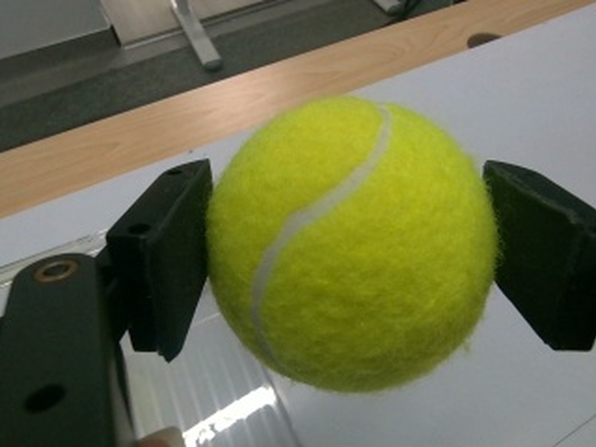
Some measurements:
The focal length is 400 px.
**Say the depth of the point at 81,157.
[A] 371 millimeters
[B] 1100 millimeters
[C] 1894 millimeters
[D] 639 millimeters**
[A] 371 millimeters

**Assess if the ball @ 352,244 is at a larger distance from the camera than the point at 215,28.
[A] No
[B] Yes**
[A] No

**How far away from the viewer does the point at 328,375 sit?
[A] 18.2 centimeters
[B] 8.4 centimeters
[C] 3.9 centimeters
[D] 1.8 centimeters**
[B] 8.4 centimeters

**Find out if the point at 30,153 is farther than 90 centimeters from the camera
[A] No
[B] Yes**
[A] No

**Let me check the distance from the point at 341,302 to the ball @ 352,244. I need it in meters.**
0.011 meters

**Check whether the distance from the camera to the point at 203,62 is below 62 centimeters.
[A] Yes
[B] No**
[B] No

